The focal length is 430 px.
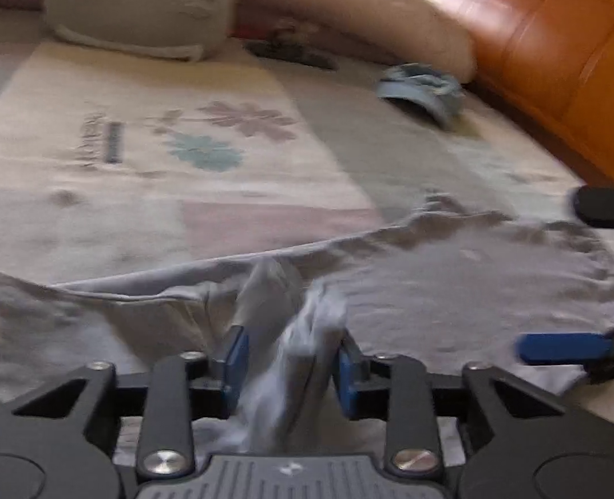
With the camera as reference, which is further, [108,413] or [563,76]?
[563,76]

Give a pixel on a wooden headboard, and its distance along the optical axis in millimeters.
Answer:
(581, 39), 851 millimeters

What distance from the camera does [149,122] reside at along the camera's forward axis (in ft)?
1.233

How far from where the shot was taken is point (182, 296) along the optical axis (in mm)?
201

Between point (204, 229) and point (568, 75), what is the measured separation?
105.8 centimetres

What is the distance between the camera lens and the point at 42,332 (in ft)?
0.541

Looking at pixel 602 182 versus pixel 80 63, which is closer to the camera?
pixel 80 63

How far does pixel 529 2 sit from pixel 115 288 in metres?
1.334

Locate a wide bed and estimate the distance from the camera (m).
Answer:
(9,171), 0.246 m

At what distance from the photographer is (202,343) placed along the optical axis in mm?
190

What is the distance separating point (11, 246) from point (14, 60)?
0.354m

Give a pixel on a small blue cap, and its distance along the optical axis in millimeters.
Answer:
(421,91), 702 millimeters

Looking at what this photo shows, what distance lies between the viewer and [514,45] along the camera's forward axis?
1.028m

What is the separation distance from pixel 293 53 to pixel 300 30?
0.049 metres

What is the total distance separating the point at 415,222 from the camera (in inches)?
14.08

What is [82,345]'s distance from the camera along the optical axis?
17.0cm

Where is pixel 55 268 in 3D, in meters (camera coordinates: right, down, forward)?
(-0.137, 0.011, 0.204)

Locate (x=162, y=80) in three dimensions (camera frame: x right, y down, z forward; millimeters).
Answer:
(-175, -205, 469)

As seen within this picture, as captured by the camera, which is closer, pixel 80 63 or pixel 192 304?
pixel 192 304

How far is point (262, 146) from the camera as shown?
41.0 centimetres

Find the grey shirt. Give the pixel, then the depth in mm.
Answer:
[467, 262], 347 mm
